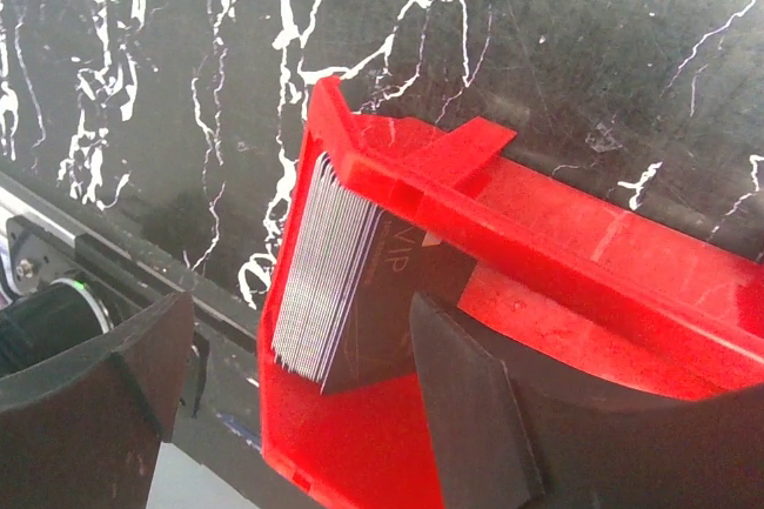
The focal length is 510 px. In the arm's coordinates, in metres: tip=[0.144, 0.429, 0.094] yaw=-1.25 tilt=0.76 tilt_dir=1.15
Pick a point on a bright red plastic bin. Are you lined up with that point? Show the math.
Bright red plastic bin: pixel (630, 300)
Spot straight below the gripper: (340, 275)
Gap right in the picture ~ 0.078 m
Gap up in the picture ~ 0.028 m (measured parallel to the ground, though from here the point appears below the landing spot)
Picture right, in the arm's axes = (cos(yaw), sin(yaw)) = (cos(-1.25), sin(-1.25)) = (0.315, -0.949)
Picture up, in the arm's axes = (-sin(yaw), cos(yaw)) = (0.949, 0.315)
Move = gap right * picture right + gap up * picture up = 0.078 * (0.315, -0.949) + 0.028 * (0.949, 0.315) = (0.051, -0.065) m
Goal = tip + move = (0.144, 0.429) + (0.051, -0.065) = (0.195, 0.364) m
Length of the move = sqrt(0.051**2 + (-0.065)**2) = 0.083 m
Lined up (within 0.02 m)? 0.083 >= 0.02, so no
